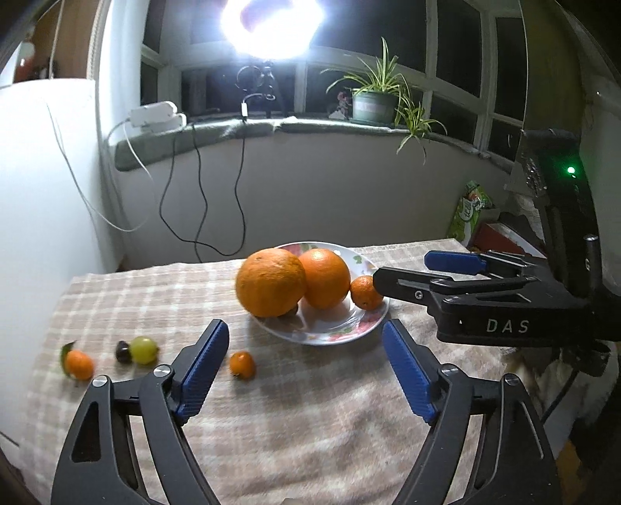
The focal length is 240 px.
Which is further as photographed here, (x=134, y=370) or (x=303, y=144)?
(x=303, y=144)

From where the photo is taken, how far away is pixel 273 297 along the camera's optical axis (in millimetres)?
210

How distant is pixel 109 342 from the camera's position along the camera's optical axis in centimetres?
21.1

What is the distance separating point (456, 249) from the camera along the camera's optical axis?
0.431 meters

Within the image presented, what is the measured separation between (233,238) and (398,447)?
0.615 meters

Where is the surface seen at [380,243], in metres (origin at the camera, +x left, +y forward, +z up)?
(-0.261, 0.806, 0.051)

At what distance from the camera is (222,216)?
0.592 meters

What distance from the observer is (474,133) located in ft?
4.729

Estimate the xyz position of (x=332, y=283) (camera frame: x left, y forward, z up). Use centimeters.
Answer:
(-2.8, 25.2, -2.7)

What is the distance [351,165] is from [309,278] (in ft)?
1.535

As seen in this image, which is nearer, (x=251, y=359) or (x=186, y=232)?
(x=251, y=359)

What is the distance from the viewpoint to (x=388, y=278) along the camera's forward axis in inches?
5.69

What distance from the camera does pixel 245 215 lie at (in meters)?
0.617

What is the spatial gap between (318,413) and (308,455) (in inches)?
1.72

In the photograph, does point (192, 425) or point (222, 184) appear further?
point (222, 184)

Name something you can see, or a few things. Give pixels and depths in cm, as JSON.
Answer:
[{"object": "dark cherry", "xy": [122, 352], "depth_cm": 19.2}, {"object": "floral white plate", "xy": [342, 334], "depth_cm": 23.5}, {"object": "small mandarin", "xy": [365, 297], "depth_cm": 24.8}, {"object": "green grape", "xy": [143, 349], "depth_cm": 19.6}]

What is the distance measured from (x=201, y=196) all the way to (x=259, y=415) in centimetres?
51.1

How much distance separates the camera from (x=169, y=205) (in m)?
0.520
